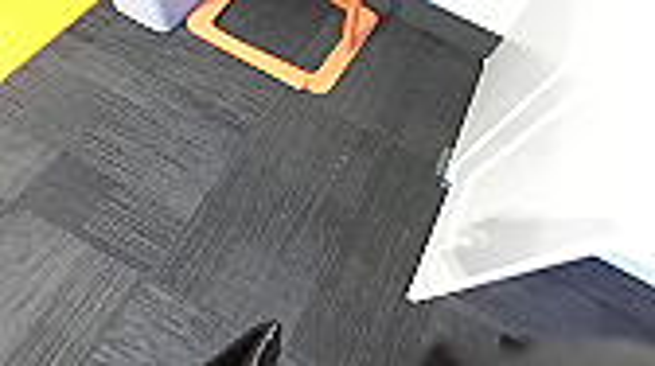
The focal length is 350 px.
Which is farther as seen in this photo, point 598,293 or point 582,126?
point 598,293

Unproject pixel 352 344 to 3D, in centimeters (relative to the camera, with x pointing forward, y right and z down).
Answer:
(78.7, 6.8, 34.3)

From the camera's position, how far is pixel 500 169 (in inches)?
27.66

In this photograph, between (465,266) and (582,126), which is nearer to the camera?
(582,126)

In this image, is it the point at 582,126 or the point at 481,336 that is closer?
the point at 582,126

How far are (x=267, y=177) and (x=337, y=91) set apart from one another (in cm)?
35.8

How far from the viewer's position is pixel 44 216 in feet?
2.533

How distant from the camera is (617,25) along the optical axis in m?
0.546

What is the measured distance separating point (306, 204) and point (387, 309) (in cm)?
32.4

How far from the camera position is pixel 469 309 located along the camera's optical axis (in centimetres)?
86.9

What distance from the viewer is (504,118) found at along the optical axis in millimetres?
799

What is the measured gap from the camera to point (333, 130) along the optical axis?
998mm

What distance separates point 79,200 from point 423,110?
0.955m

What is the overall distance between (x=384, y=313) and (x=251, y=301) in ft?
1.018

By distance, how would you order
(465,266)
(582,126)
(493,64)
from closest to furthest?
(582,126) < (465,266) < (493,64)

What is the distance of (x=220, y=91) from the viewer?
979mm

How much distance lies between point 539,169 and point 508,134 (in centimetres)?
20.3

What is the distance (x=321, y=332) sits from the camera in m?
0.784

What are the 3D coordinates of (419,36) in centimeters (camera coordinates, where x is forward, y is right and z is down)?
(121.4, 33.5, -54.3)

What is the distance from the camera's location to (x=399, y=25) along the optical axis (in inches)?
47.99

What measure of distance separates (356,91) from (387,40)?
0.259 metres

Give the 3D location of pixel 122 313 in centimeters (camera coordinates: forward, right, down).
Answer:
(72.6, -41.7, 25.3)

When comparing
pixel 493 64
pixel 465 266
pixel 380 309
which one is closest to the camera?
pixel 465 266
